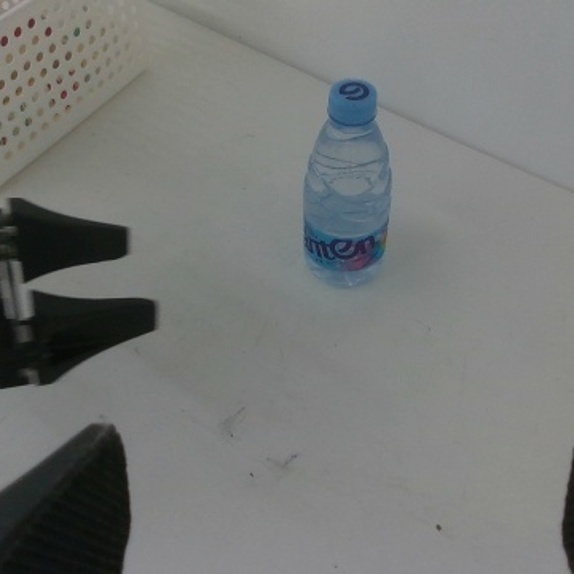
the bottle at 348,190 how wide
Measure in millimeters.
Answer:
61 millimeters.
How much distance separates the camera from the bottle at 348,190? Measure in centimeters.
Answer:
49.0 centimeters.
